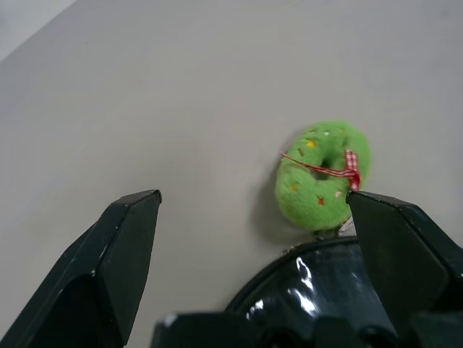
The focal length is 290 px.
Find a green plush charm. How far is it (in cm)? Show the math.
Position in the image: (311, 196)
Opposite edges: (285, 156), (355, 188)
Size in the image = √((355 − 285)² + (188 − 156)²) = 77 px
Actual size ≈ 4.3 cm
Depth = focal length × actual size ÷ size in the image = 290 × 4.3 ÷ 77 = 16.2 cm
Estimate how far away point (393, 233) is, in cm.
7.6
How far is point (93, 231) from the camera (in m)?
0.068
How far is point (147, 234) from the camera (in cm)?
8.9
